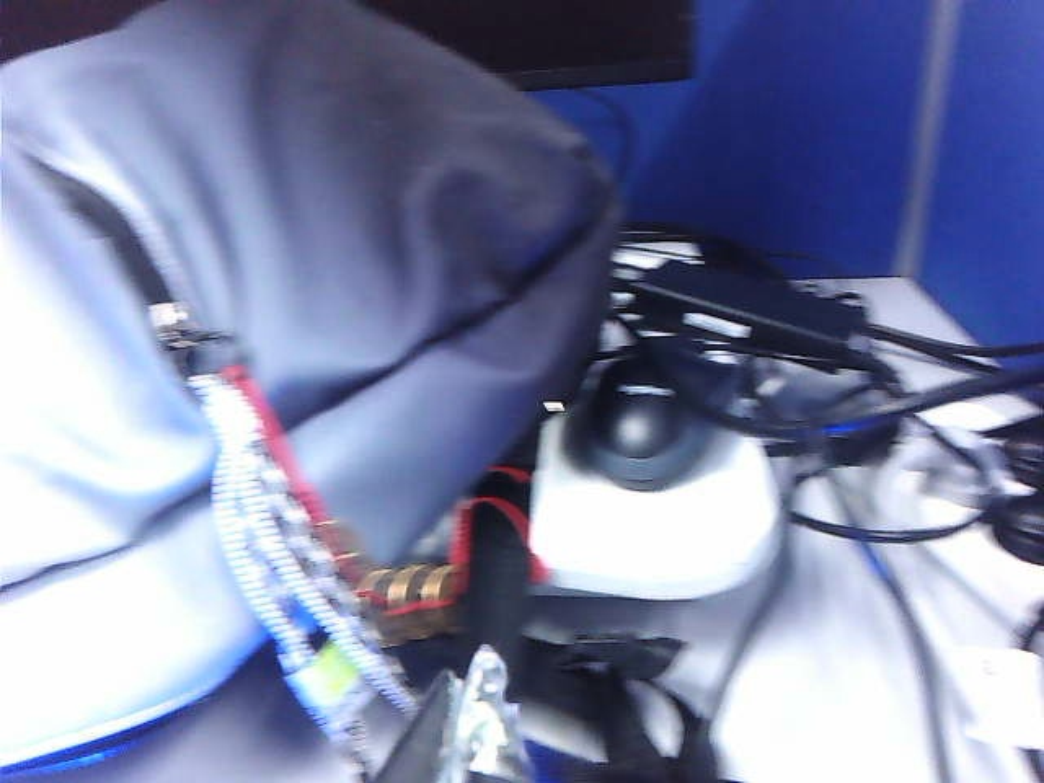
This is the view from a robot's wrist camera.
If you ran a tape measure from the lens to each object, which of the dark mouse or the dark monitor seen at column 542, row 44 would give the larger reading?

the dark monitor

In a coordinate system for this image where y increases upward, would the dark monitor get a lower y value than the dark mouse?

no

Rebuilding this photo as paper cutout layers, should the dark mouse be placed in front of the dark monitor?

yes

